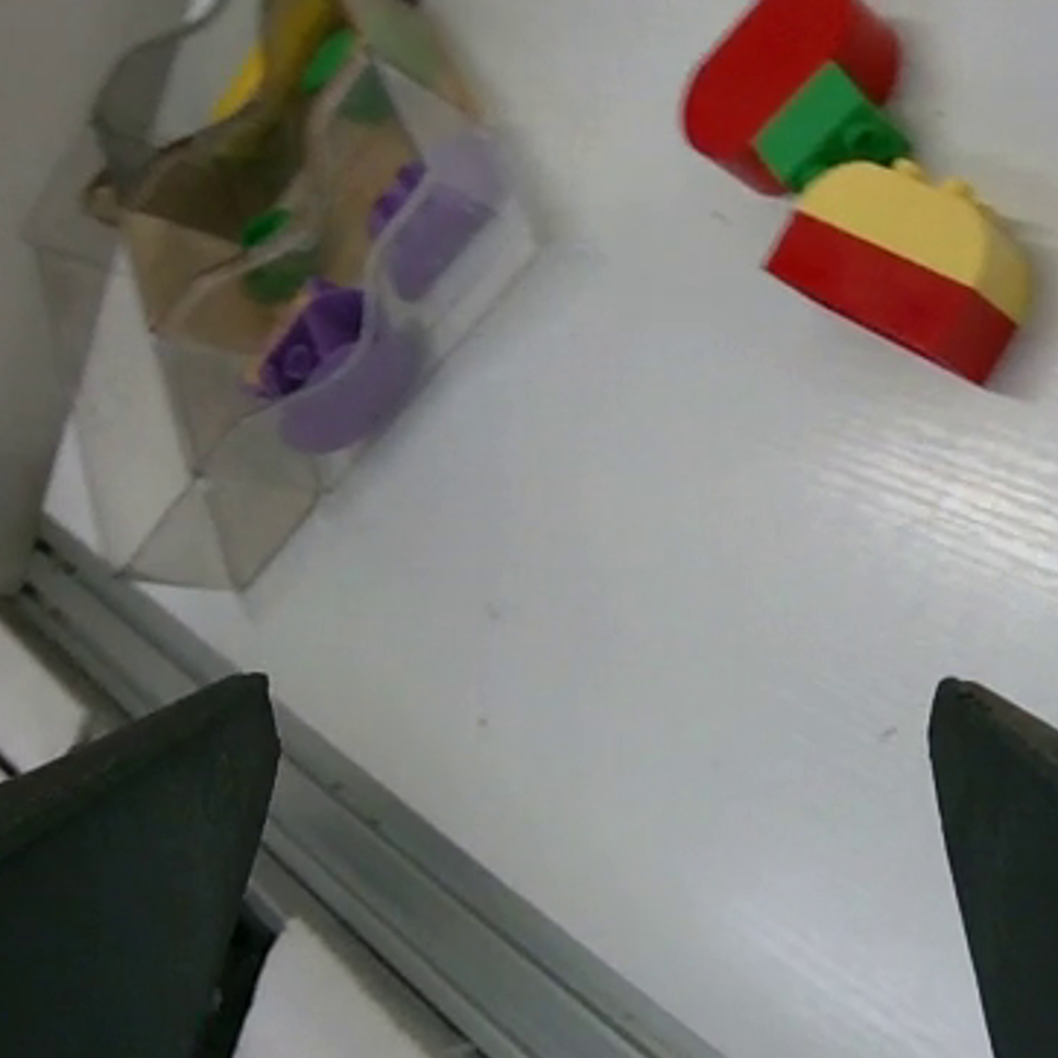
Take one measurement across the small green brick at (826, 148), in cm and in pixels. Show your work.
Physical span ≈ 3.2 cm
Edges: (787, 188), (872, 103)
Apparent span = sqrt((872 - 787)^2 + (188 - 103)^2) = 120 px
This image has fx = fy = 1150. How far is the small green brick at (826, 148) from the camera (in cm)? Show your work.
Distance from the camera = focal length * physical span / apparent span = 1150 * 3.2 / 120 = 30.7 cm
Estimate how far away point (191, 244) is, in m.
0.536
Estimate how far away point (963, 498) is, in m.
0.312
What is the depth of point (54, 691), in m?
0.620
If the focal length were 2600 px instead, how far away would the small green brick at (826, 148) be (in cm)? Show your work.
Distance from the camera = focal length * physical span / apparent span = 2600 * 3.2 / 120 = 69.3 cm
